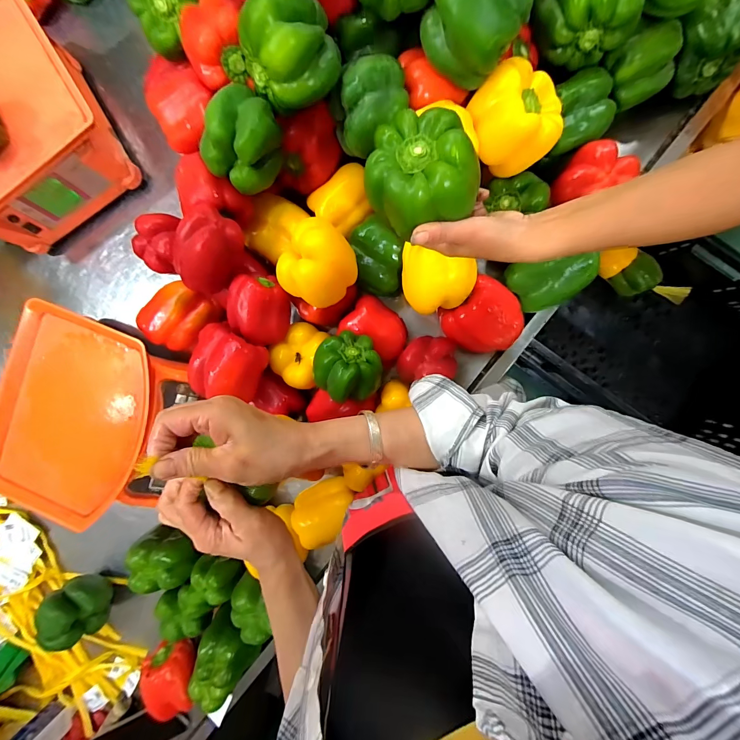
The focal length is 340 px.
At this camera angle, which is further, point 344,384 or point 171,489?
point 344,384

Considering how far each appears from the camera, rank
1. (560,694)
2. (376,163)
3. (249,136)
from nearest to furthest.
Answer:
1. (560,694)
2. (376,163)
3. (249,136)

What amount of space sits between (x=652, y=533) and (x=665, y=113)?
2.074 ft

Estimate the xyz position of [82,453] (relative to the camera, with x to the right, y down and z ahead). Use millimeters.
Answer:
(-474, 137, 561)

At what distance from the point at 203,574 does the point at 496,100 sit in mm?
727

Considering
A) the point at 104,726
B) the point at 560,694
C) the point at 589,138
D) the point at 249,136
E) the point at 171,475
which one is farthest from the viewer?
the point at 104,726

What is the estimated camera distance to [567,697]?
129 mm

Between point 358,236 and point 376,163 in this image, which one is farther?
point 358,236

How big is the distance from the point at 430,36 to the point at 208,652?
2.733 ft

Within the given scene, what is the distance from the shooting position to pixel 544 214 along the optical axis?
320 mm

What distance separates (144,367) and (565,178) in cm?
61.0

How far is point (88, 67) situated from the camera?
0.568m

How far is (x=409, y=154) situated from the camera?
0.295m

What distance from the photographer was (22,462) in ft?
1.649

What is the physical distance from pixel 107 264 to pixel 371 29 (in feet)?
1.775

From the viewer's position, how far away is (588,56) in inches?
15.78

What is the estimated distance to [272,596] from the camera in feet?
1.075

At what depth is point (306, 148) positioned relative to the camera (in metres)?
0.426

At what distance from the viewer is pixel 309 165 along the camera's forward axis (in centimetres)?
43.8

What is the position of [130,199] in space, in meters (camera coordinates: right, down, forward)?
(-0.406, -0.288, 0.577)

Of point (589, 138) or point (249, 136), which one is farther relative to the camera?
point (589, 138)

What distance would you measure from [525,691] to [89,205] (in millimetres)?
779

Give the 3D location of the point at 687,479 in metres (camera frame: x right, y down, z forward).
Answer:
(0.145, 0.050, 0.156)
